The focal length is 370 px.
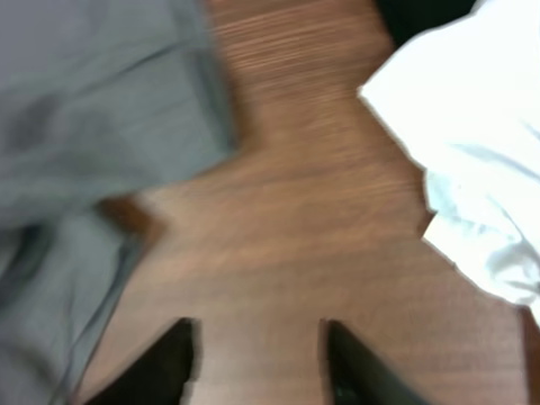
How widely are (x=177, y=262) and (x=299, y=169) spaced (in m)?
0.103

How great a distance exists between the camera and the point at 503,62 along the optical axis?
0.617 ft

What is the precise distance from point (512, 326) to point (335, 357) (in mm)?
204

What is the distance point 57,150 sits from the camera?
0.243 m

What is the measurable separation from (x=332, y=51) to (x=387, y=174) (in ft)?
0.262

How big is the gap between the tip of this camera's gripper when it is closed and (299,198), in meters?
0.141

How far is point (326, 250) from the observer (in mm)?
232

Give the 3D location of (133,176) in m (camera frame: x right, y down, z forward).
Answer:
(-0.091, -0.018, 0.239)

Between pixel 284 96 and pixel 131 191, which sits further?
pixel 131 191

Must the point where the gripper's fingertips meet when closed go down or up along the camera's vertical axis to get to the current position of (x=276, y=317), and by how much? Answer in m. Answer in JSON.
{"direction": "down", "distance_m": 0.042}

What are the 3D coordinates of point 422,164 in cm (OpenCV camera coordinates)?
(8.8, -2.2, 21.4)

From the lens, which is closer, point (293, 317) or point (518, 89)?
point (518, 89)

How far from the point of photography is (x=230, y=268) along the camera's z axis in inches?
9.48

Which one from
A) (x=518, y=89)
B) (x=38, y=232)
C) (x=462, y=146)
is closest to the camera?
(x=518, y=89)

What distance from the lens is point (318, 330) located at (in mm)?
240

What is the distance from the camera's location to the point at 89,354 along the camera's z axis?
26.3cm

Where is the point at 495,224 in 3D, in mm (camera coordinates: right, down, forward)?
(127, 12, 208)

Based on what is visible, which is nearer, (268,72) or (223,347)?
(268,72)

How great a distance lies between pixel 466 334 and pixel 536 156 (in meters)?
0.114

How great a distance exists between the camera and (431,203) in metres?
0.218

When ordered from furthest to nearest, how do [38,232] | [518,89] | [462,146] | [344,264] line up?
[38,232] → [344,264] → [462,146] → [518,89]

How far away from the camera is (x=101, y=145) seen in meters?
0.239

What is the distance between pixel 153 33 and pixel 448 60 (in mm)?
173

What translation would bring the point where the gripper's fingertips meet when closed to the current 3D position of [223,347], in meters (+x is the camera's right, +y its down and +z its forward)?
(-0.029, 0.065, 0.155)

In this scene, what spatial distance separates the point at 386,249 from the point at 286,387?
117mm

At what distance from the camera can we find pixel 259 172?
9.03 inches

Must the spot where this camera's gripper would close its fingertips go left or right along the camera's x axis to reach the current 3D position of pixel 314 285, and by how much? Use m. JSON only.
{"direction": "right", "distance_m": 0.031}
